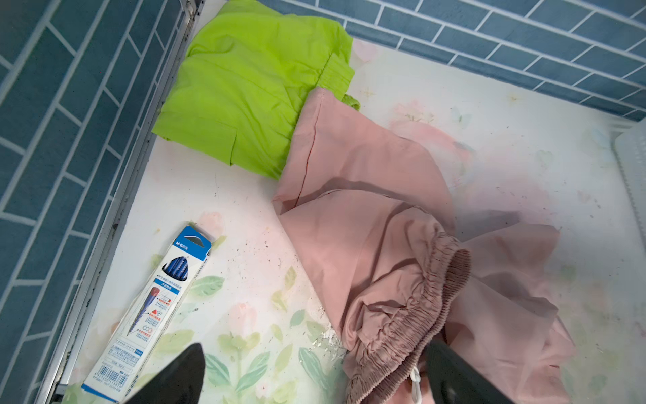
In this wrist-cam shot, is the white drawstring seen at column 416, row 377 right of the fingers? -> Yes.
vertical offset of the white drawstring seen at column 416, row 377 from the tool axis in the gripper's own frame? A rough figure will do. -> 0.17 m down.
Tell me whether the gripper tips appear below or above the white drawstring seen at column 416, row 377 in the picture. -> Above.
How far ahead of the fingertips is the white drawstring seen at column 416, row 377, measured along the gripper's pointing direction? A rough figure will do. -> ~0.09 m.
